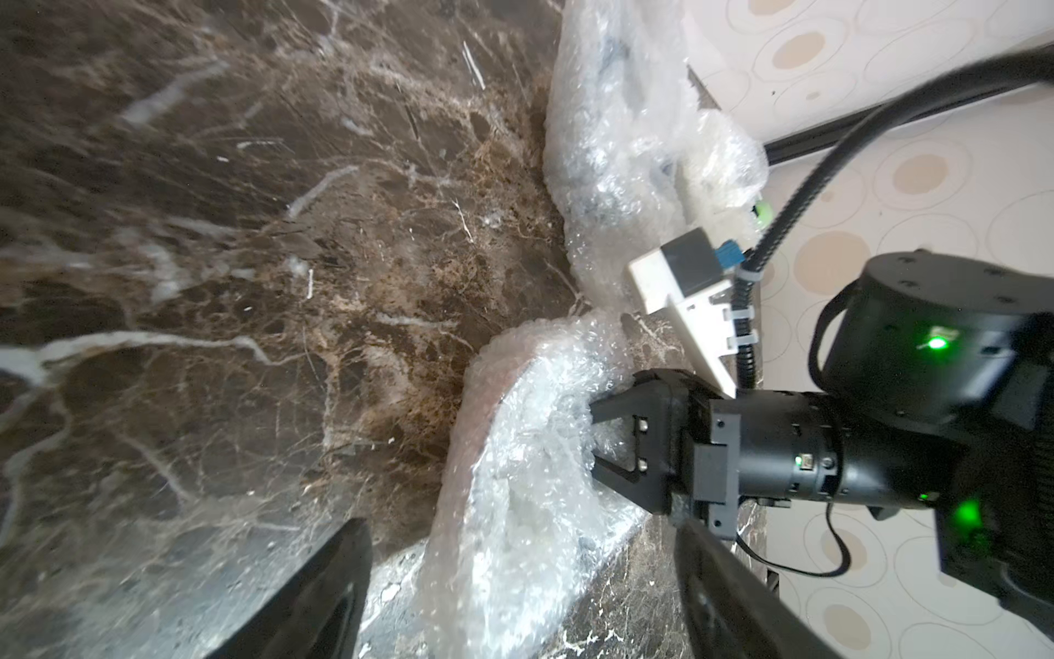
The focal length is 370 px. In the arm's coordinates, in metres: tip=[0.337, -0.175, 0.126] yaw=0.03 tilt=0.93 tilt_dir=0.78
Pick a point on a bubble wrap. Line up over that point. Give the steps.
Bubble wrap: at (531, 456)
Where the gripper would land: (355, 463)
Offset right in the picture ≈ 0.055 m
Offset up in the picture ≈ 0.003 m
Picture right, in the arm's axes = (cos(yaw), sin(yaw)) = (cos(0.03), sin(0.03)) = (1.000, 0.030)
Picture up, in the arm's axes = (-sin(yaw), cos(yaw)) = (-0.030, 1.000)
Move = offset right * picture right + offset up * picture up = 0.055 * (1.000, 0.030) + 0.003 * (-0.030, 1.000) = (0.055, 0.005) m
Goal = tip + move = (0.337, -0.175) + (0.055, 0.005) = (0.392, -0.170) m
Distance to move = sqrt(0.055^2 + 0.005^2) = 0.055 m
Lined up already (within 0.02 m)? 0.055 >= 0.02, so no
